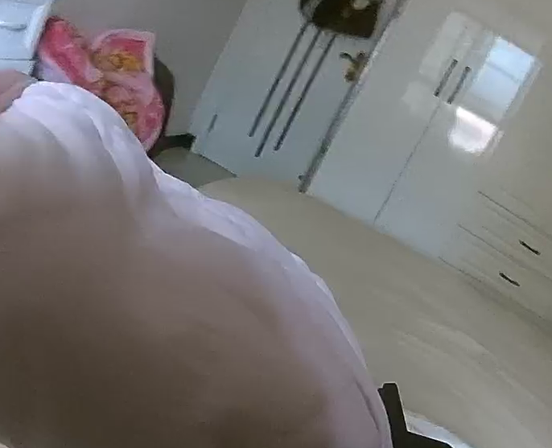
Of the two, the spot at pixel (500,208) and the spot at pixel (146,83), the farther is the spot at pixel (500,208).
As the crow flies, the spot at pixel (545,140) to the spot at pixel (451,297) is 140 centimeters.
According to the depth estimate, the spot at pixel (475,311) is 139 centimeters from the camera.
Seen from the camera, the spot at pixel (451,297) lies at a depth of 141 centimeters.
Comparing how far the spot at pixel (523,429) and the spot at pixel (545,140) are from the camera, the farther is the spot at pixel (545,140).
